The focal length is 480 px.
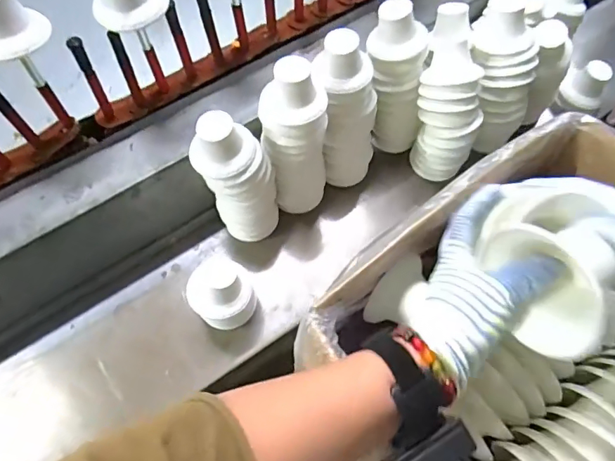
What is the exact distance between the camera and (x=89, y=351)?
79.3 cm

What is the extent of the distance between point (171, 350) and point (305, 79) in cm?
48.3

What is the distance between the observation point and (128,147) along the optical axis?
2.478 feet

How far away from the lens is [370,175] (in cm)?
93.3

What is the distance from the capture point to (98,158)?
0.750 meters

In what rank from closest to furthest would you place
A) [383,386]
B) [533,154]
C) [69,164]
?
[383,386]
[533,154]
[69,164]

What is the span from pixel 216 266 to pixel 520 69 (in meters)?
0.592

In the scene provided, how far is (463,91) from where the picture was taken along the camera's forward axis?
773 mm

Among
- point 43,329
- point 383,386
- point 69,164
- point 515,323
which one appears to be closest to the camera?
point 383,386

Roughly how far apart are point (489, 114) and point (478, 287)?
22.02 inches

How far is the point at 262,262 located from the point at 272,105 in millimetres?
313

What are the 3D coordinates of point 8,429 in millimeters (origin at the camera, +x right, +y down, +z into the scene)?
(-462, 308, 739)

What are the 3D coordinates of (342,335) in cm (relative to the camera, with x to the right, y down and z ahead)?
(4.0, 12.1, 54.9)

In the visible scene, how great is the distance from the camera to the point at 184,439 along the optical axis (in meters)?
0.279

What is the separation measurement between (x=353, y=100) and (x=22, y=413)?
28.04 inches

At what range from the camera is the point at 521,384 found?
0.459 metres

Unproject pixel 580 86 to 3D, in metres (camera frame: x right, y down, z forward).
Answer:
(0.556, -0.294, 0.971)

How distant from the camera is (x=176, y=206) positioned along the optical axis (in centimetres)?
83.3

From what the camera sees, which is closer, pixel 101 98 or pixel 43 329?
pixel 101 98

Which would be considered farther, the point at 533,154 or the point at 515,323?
the point at 533,154

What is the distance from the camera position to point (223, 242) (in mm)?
875

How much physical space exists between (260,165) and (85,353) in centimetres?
42.8

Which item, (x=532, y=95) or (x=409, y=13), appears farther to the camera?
(x=532, y=95)
